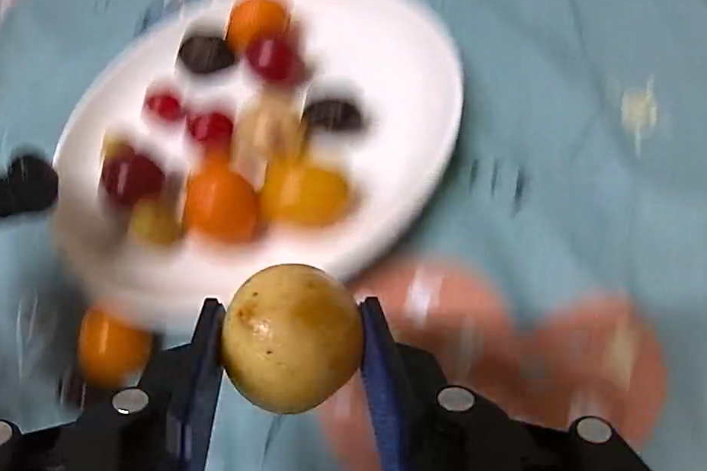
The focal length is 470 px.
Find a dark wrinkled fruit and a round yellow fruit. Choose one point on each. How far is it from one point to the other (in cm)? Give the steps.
Dark wrinkled fruit: at (328, 113), depth ≈ 23.9 cm
Round yellow fruit: at (290, 337), depth ≈ 9.9 cm
Difference across the image ≈ 7.5 cm
Depth difference = 23.9 - 9.9 = 14.0 cm
Total distance = sqrt(difference across the image^2 + depth difference^2) = sqrt(7.5^2 + 14.0^2) = 15.9 cm
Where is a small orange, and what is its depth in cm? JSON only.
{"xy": [112, 347], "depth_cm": 19.8}
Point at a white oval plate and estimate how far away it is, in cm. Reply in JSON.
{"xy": [370, 38], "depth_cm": 28.1}
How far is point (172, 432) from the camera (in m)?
0.070
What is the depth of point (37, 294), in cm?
26.4
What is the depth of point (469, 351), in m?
0.172
